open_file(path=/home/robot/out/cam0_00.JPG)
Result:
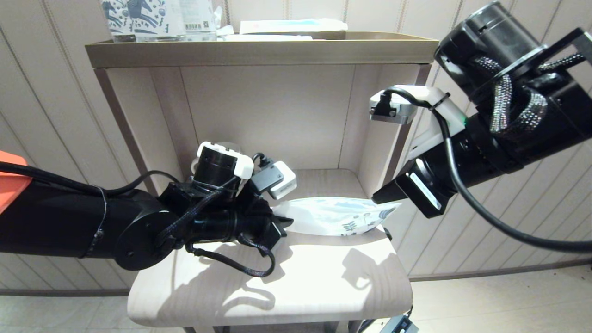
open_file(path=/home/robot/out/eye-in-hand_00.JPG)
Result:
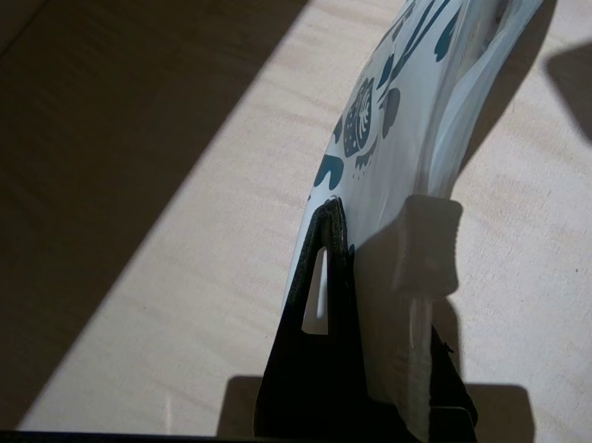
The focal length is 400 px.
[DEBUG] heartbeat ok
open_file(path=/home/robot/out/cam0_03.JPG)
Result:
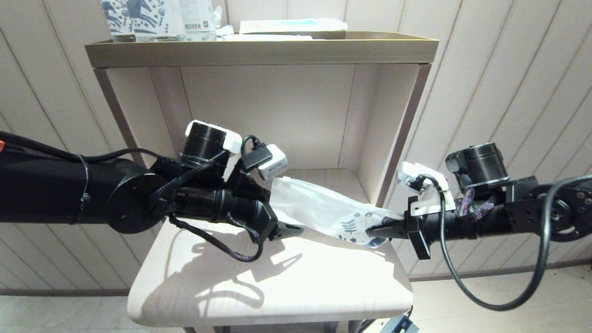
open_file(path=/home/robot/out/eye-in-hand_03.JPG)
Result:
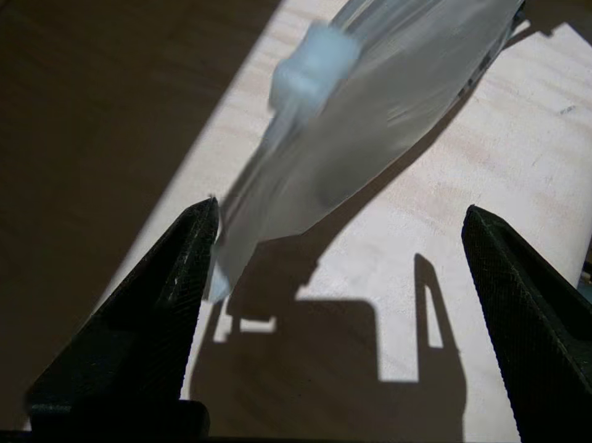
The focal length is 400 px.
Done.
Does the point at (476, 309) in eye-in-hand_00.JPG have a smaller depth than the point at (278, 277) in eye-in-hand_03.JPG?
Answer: yes
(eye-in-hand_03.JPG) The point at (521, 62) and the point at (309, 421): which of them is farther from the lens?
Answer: the point at (521, 62)
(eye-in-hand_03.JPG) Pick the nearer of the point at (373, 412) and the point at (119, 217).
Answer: the point at (373, 412)
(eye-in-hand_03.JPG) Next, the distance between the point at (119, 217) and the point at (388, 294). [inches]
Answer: 5 inches
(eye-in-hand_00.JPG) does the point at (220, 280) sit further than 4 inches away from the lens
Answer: yes
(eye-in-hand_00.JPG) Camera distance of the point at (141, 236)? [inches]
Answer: 7 inches
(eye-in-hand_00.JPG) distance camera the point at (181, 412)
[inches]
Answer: 6 inches
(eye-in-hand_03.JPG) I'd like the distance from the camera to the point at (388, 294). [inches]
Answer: 7 inches
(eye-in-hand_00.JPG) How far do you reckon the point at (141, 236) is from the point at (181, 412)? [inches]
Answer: 3 inches
